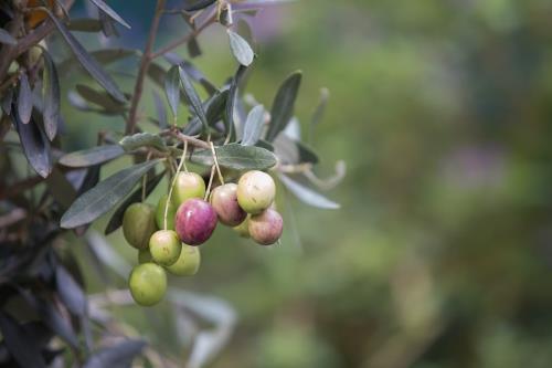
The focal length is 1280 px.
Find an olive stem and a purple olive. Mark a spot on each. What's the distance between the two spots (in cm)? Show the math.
Olive stem: pixel (173, 184), depth ≈ 57.1 cm
Purple olive: pixel (195, 221), depth ≈ 54.3 cm
Offset across the image ≈ 2.0 cm
Depth offset = 57.1 - 54.3 = 2.8 cm
Total distance = √(offset across the image² + depth offset²) = √(2.0² + 2.8²) = 3.4 cm
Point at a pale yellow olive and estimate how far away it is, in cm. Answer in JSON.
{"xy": [255, 191], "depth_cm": 54.4}
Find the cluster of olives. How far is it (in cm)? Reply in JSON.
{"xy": [194, 227], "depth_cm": 54.4}
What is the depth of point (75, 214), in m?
0.58
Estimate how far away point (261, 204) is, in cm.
54.6
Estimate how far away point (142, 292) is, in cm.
58.3
